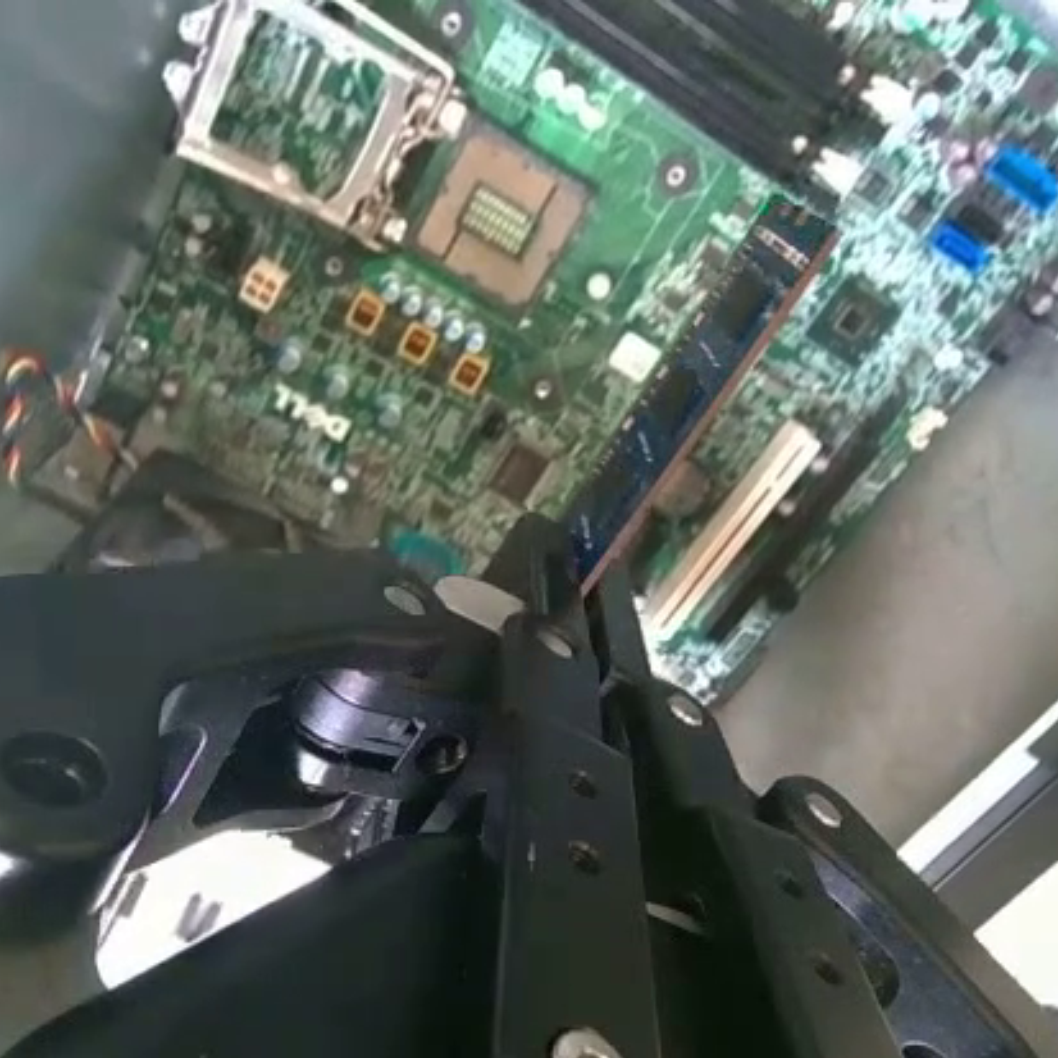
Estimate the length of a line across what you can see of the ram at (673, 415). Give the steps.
True size ≈ 5.7 cm
Edges: (576, 559), (809, 215)
Apparent size = √((809 - 576)² + (559 - 215)²) = 415 px
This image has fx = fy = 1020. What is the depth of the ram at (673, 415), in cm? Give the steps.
Distance from the camera = focal length × true size / apparent size = 1020 × 5.7 / 415 = 14.0 cm
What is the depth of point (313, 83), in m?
0.28
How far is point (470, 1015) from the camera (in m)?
0.07
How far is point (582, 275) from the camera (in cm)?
31.2
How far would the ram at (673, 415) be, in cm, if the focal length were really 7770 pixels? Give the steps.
Distance from the camera = focal length × true size / apparent size = 7770 × 5.7 / 415 = 106.7 cm
